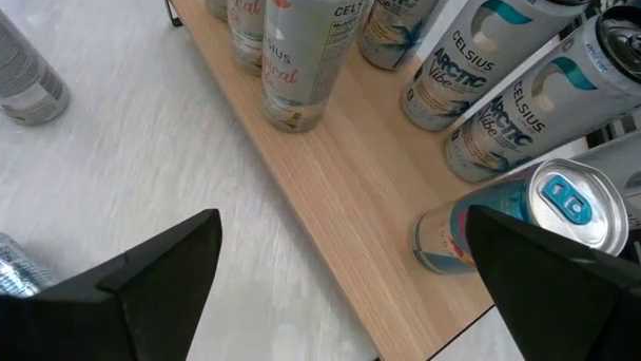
If the blue-and-silver can at <11, 274> were pushed a little toward the left edge of the frame, would it get farther from the centre?
(A) no
(B) yes

B

Suppose someone rolled the silver-topped can at <584, 86> directly at the blue-and-silver can at <11, 274>. Would it head toward the right or left of the photo?
(A) right
(B) left

B

Want the silver-topped can at <584, 86> farther from the image centre? Push it from which side, right or left?
(A) left
(B) right

A

